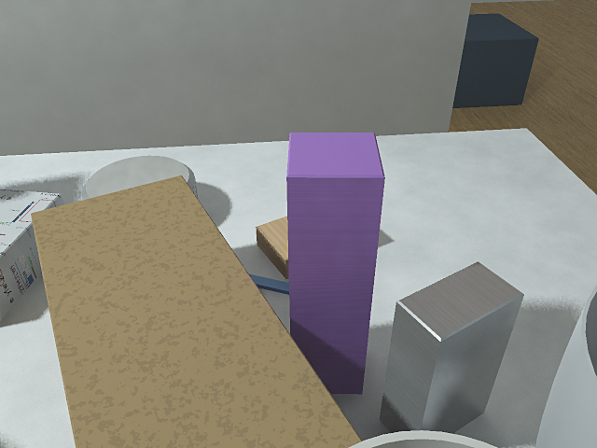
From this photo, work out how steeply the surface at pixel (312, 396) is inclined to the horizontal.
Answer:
0°
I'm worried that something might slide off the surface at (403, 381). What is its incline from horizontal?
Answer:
90°
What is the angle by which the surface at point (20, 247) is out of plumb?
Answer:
0°
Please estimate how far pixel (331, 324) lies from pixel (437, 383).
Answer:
5.6 cm
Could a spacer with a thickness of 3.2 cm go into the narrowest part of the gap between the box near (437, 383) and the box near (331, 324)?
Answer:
no
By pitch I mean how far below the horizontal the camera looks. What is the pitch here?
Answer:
36°
